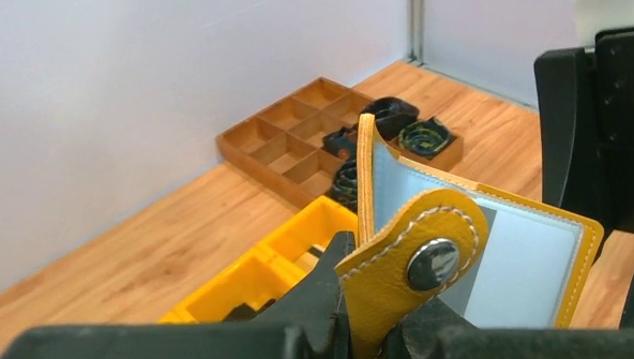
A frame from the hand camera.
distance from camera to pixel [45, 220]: 71.0cm
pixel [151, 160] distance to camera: 78.4cm
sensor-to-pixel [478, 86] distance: 101.5cm
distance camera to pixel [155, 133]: 76.8cm
